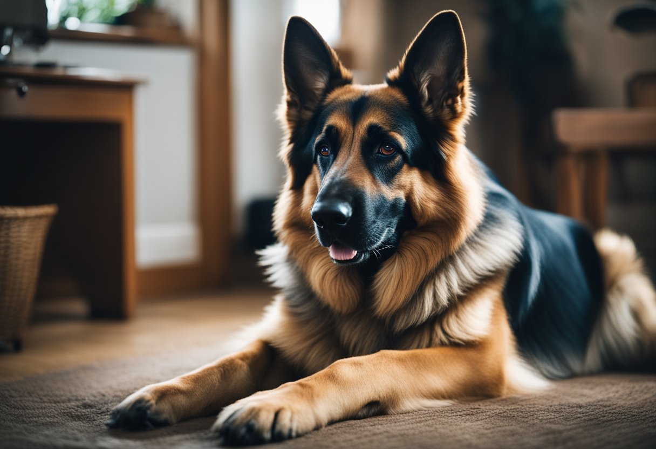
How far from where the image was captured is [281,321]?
2.22 metres

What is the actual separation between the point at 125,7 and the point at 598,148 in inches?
113

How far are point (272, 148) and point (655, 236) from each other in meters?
3.31

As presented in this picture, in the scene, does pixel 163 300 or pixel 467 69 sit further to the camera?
pixel 163 300

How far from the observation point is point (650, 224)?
5.81 metres

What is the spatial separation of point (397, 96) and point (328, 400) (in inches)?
37.3

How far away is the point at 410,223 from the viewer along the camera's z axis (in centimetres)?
204

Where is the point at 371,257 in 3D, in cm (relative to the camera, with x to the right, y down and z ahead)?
(13, 10, 208)

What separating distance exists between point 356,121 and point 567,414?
1.02 meters

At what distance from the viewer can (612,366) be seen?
8.32ft

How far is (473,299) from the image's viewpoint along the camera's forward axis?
2025mm

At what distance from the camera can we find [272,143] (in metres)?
5.00

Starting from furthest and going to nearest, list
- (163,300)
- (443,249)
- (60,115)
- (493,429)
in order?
(163,300)
(60,115)
(443,249)
(493,429)

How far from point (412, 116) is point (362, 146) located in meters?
0.19

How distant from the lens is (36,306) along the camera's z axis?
3.65 metres

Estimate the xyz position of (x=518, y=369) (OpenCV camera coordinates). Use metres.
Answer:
(0.59, 0.45, 2.14)

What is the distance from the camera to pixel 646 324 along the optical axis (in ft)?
8.21

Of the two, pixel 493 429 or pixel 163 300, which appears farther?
pixel 163 300

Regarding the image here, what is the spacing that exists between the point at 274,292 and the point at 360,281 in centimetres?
221

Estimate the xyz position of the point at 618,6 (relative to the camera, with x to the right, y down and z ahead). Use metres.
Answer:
(2.42, -1.82, 5.74)

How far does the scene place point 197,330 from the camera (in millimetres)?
3131

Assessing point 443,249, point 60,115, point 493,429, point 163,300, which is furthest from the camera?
point 163,300

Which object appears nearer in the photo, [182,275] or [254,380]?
[254,380]
